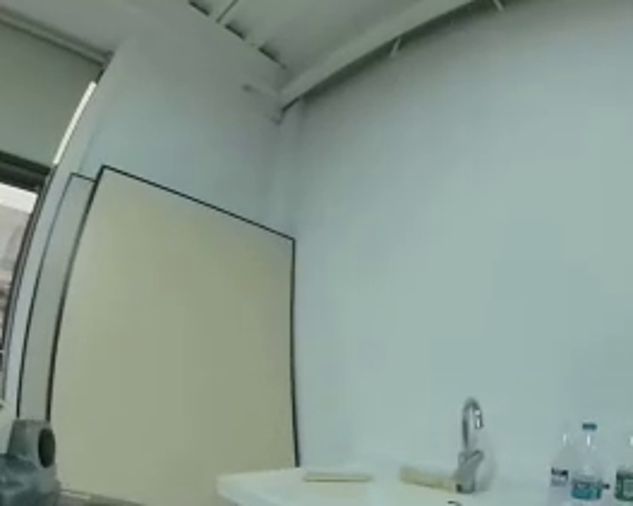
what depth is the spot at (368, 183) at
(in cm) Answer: 158.5 cm
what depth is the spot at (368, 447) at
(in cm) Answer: 112.6 cm
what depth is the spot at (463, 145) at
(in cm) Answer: 124.9 cm
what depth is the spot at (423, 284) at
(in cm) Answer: 116.7 cm
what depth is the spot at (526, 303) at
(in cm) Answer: 85.6 cm
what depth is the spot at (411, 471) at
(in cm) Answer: 86.9 cm
